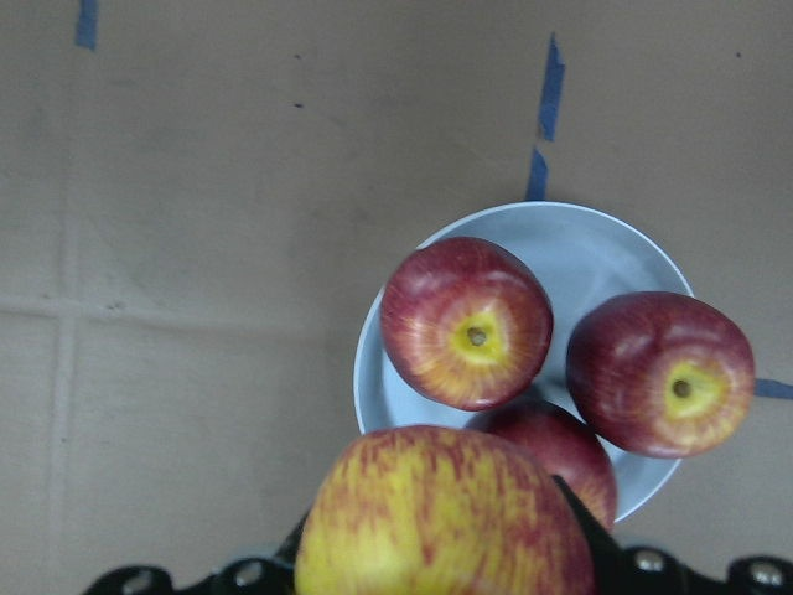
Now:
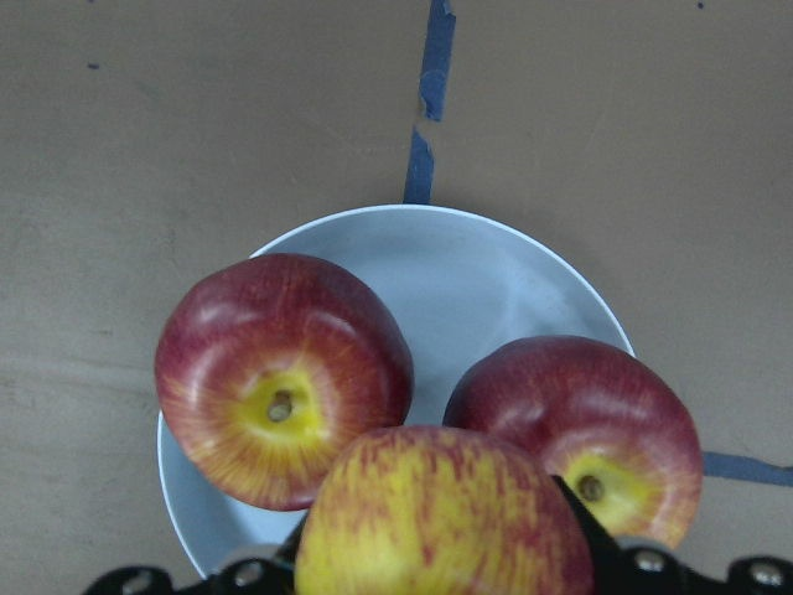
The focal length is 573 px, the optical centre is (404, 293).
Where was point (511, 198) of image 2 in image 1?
[601, 196]
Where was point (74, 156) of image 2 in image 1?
[283, 171]
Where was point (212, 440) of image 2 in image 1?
[436, 358]
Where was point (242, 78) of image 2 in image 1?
[407, 112]
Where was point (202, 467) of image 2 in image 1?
[426, 378]
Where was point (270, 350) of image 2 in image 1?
[475, 298]
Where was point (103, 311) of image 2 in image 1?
[302, 286]
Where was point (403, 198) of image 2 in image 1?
[525, 198]
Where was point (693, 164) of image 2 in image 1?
[731, 168]
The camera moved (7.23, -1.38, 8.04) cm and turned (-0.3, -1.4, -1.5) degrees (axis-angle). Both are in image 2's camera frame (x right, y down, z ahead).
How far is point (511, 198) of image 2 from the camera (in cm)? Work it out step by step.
In image 1: (601, 196)
Lens distortion: small
Without the rotation = (601, 196) rotated by (0.3, 1.4, 1.5) degrees = (620, 197)
Shift in x = 620 − 511 = 109 px
Pixels from centre = 620 − 404 = 216 px
Depth = (focal length × move right − pixels from centre × move ahead) / shift = (573 × 7.23 − 216 × 8.04) / 109 = (4142.79 − 1736.64) / 109 = 2406.15 / 109 = 22.1 cm
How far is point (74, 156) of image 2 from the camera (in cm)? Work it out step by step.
In image 1: (283, 171)
Lens distortion: small
Without the rotation = (283, 171) rotated by (0.3, 1.4, 1.5) degrees = (301, 166)
Shift in x = 301 − 74 = 227 px
Pixels from centre = 301 − 404 = -103 px
Depth = (focal length × move right − pixels from centre × move ahead) / shift = (573 × 7.23 − (-103) × 8.04) / 227 = (4142.79 − (-828.12)) / 227 = 4970.91 / 227 = 21.9 cm
